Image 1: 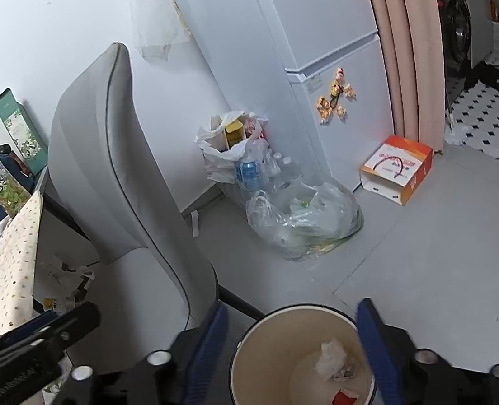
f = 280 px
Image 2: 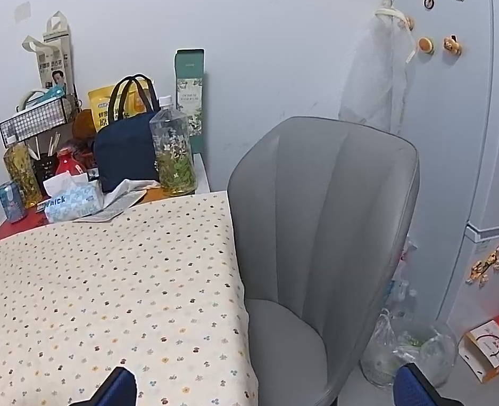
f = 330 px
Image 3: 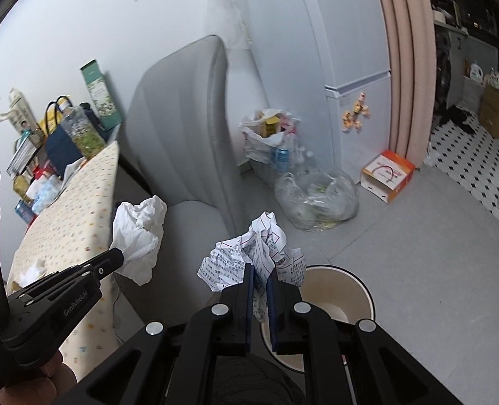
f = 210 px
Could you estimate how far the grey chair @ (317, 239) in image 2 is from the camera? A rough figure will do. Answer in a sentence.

The image puts the grey chair @ (317, 239) in image 2 at a depth of 70 cm.

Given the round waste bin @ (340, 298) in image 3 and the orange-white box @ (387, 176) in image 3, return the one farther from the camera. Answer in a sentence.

Of the round waste bin @ (340, 298) in image 3 and the orange-white box @ (387, 176) in image 3, the one sitting further away is the orange-white box.

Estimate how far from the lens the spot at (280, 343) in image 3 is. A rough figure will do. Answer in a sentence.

Looking through the camera, the spot at (280, 343) in image 3 is about 6 cm away.

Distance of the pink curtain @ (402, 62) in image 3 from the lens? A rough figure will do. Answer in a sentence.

The depth of the pink curtain @ (402, 62) in image 3 is 61 cm.

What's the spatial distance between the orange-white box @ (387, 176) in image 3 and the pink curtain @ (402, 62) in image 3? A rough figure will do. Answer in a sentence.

The pink curtain @ (402, 62) in image 3 lies at a distance from the orange-white box @ (387, 176) in image 3 of about 59 cm.

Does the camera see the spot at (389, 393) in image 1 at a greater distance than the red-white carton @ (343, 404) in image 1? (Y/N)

N

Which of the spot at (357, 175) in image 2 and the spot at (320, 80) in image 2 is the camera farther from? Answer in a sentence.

Between the spot at (357, 175) in image 2 and the spot at (320, 80) in image 2, the more distant from the lens is the spot at (320, 80) in image 2.

